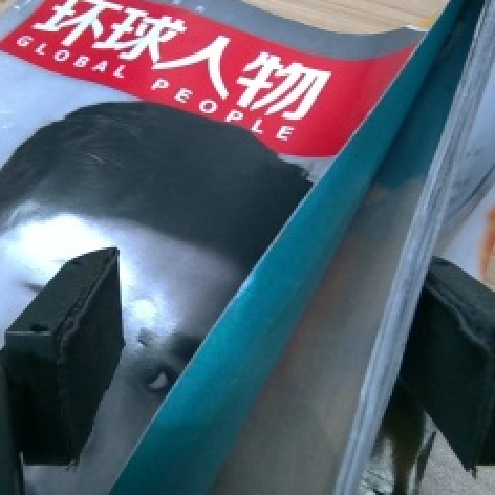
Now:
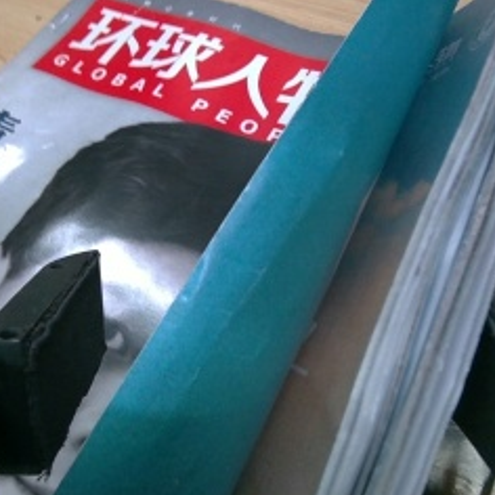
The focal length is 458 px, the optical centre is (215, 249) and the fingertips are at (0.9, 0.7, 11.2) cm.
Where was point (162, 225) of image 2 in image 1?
[118, 201]
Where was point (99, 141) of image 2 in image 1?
[59, 120]
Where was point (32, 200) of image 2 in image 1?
out of view
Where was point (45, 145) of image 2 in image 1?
[5, 125]
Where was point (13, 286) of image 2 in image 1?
out of view
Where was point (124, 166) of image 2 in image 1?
[82, 144]
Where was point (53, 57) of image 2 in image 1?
[16, 38]
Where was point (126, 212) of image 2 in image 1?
[83, 189]
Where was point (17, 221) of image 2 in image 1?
out of view
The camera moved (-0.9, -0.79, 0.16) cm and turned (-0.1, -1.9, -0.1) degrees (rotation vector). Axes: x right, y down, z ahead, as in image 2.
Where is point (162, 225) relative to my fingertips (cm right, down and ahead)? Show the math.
Same point in image 1: (118, 201)
Lens distortion: small
Corrected for the turn = (118, 201) rotated by (0.1, 1.9, 0.1) degrees = (134, 200)
Parallax in x = 134 - 162 = -28 px
Pixels from centre = 134 - 215 = -81 px
Depth = (focal length × move right - pixels from centre × move ahead) / parallax = (458 × (-0.9) - (-81) × 0.16) / (-28) = (-412.2 - (-12.96)) / (-28) = -399.24 / (-28) = 14.3 cm
Right of the camera = (x - centre x) × depth / focal length = (162 - 215) × 14.3 / 458 = -1.7 cm
Down from the camera = (y - centre y) × depth / focal length = (225 - 249) × 14.3 / 458 = -0.7 cm
Offset = (right, down, depth) - fingertips = (-1.7, -0.7, 14.3) - (0.9, 0.7, 11.2) = (-2.6, -1.4, 3.1) cm
Between the fingers? no
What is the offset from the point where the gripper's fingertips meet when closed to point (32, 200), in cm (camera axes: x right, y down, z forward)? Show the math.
Same point in image 1: out of view, so can't triangulate
Estimated depth ≈ 15.0 cm
Right of the camera = (x - centre x) × depth / focal length = (32 - 215) × 15.0 / 458 = -6.0 cm
Down from the camera = (y - centre y) × depth / focal length = (200 - 249) × 15.0 / 458 = -1.6 cm
Offset = (right, down, depth) - fingertips = (-6.0, -1.6, 15.0) - (0.9, 0.7, 11.2) = (-6.9, -2.3, 3.8) cm
Between the fingers? no
